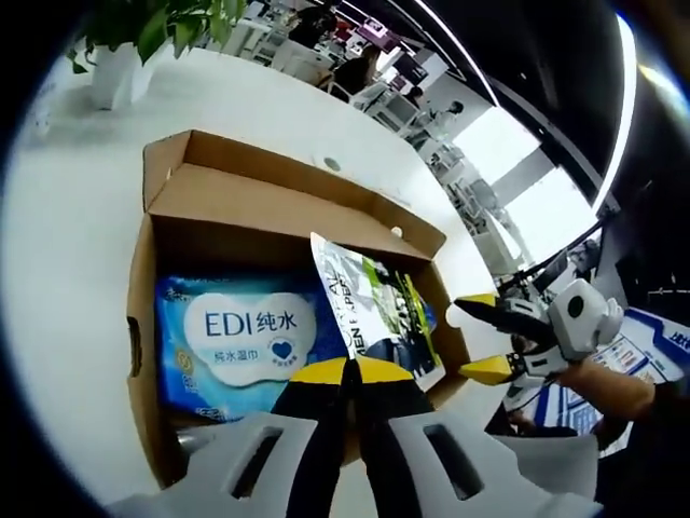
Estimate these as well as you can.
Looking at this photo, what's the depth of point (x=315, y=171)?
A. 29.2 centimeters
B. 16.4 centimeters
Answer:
A
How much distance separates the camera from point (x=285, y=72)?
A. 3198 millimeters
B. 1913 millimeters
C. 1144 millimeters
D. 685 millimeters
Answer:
B
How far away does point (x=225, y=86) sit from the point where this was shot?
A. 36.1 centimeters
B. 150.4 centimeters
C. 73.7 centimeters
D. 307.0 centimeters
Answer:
A
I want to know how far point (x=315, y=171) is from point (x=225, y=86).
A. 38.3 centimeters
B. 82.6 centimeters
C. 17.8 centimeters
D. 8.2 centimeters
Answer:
A
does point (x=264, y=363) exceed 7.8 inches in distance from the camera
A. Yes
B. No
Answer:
B
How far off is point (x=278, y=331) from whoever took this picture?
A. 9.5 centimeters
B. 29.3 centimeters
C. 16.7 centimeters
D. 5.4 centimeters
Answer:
C
